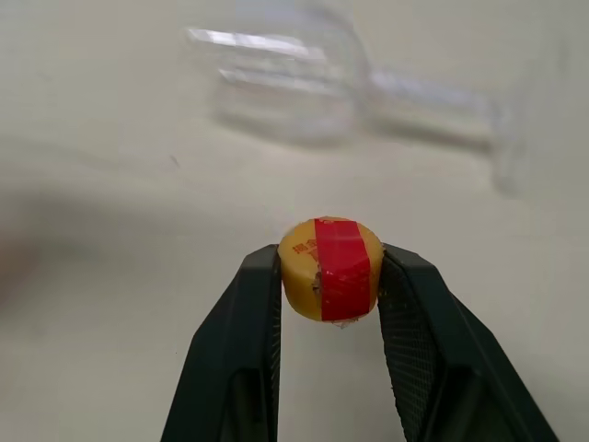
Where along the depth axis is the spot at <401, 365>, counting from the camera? 0.075 m
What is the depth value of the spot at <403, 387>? 0.074 m
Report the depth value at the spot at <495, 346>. 0.062 m
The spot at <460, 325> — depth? 0.064 m
